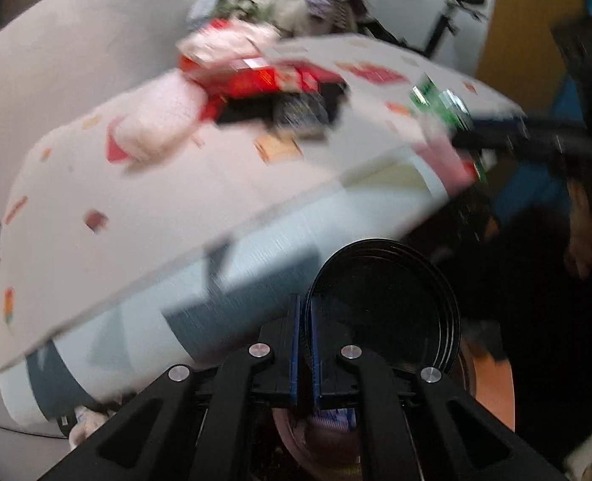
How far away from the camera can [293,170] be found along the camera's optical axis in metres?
0.23

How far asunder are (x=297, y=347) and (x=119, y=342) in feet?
0.47

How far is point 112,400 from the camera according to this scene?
0.13 meters

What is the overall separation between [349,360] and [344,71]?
0.46 meters

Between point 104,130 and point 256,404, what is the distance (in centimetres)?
45.0

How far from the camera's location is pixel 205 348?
0.504 ft

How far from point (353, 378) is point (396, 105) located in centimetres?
34.9

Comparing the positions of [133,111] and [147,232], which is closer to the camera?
[147,232]

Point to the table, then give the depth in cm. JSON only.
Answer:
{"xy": [157, 189], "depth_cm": 22.0}

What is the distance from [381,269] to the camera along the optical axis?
0.500 feet

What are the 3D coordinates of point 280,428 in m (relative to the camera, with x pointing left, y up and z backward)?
(0.019, -0.207, -0.231)

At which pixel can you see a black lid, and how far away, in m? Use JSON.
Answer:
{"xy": [385, 303], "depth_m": 0.142}

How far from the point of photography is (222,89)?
10.99 inches

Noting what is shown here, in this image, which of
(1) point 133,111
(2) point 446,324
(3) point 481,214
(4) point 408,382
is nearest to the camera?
(4) point 408,382

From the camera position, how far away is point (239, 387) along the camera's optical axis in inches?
2.49

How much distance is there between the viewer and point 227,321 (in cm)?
16.1

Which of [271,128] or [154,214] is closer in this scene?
[154,214]

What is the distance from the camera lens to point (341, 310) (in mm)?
139

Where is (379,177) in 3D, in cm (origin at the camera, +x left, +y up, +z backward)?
(-7.6, 5.7, -22.4)
